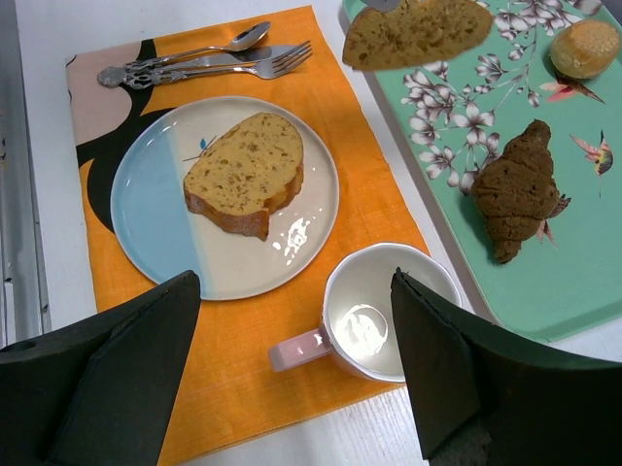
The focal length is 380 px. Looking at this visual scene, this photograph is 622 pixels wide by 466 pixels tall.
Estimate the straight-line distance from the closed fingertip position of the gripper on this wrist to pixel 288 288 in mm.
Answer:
182

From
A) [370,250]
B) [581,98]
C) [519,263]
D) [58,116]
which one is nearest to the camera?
[370,250]

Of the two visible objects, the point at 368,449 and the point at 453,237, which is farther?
the point at 453,237

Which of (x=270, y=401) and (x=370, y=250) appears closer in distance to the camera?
(x=370, y=250)

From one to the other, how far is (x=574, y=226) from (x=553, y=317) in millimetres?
97

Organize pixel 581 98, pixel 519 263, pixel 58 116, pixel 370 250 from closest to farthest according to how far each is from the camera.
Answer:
pixel 370 250
pixel 519 263
pixel 58 116
pixel 581 98

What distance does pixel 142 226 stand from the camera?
1.116 ft

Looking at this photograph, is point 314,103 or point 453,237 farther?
point 314,103

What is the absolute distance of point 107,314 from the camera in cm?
9.7

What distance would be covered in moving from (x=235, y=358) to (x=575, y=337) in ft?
0.97

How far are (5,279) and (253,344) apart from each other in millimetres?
232

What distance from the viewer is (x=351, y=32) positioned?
273 millimetres

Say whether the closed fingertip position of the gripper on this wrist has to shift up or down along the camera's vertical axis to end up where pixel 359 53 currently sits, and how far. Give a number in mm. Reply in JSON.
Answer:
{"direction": "up", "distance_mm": 153}

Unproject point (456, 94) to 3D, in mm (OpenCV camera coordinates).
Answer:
(160, -159, 417)

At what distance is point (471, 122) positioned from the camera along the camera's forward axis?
1.328 feet

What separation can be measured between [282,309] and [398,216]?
13.9cm

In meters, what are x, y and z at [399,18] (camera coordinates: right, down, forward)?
(0.061, -0.152, 0.261)

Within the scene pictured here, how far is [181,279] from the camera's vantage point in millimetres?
130

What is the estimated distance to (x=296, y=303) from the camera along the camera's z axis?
325mm

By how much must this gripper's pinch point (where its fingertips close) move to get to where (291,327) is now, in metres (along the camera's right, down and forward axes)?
(-0.011, 0.058, 0.168)

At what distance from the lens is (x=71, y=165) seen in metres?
0.37

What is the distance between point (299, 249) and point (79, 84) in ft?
0.99

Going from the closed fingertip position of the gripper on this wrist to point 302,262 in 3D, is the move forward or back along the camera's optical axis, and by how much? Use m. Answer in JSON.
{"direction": "forward", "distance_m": 0.182}

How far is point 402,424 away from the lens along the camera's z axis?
29.9 cm

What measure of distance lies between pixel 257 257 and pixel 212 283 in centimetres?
4.4

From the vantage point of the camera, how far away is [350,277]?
25.6cm

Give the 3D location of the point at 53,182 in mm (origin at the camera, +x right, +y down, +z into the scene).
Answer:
(-249, -55, 364)
